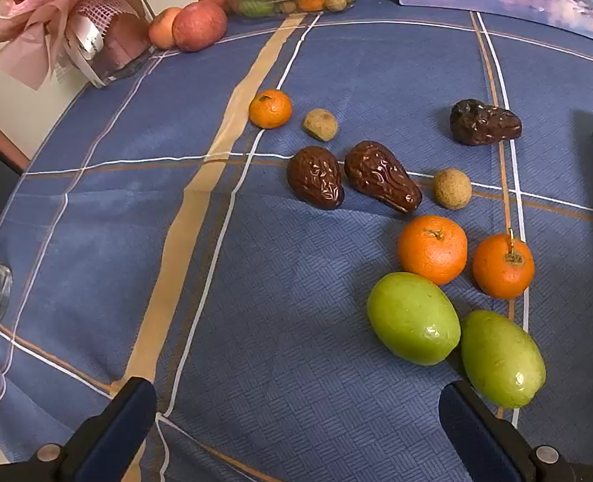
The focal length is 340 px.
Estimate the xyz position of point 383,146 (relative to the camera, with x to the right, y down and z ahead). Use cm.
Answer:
(5.6, -6.2, 21.1)

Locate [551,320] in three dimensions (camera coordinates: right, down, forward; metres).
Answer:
(0.148, 0.041, 0.152)

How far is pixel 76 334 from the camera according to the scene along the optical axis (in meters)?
0.235

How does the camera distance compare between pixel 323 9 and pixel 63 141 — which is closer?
pixel 323 9

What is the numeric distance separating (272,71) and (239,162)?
0.414ft

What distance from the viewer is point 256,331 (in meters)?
0.197

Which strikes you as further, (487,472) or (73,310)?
(73,310)

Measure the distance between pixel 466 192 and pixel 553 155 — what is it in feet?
0.329

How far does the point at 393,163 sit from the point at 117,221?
23.6cm

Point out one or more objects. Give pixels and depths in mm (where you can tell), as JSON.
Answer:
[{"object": "blue checked tablecloth", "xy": [266, 323], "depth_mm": 198}, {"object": "pink bouquet", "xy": [66, 1]}]

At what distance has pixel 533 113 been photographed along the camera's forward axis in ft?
0.721

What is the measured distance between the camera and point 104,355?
0.217m

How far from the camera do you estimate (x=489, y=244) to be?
160mm

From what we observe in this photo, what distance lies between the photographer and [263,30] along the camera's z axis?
38.7 centimetres

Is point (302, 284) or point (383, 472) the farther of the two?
point (302, 284)

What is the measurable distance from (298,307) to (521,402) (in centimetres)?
13.5

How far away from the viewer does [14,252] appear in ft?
1.077

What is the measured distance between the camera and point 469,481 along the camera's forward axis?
0.409ft
